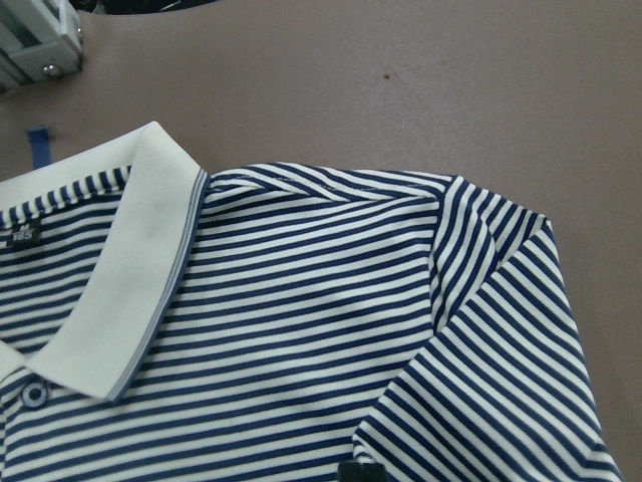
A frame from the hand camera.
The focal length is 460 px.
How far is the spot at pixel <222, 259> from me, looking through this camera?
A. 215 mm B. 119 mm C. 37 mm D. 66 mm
A. 215 mm
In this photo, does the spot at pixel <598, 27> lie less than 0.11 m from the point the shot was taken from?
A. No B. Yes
A. No
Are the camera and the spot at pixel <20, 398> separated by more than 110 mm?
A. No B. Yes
B. Yes
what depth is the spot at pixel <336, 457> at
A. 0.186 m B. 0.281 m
A. 0.186 m
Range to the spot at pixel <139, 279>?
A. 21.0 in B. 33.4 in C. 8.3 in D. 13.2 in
C. 8.3 in
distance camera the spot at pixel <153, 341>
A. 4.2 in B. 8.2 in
B. 8.2 in
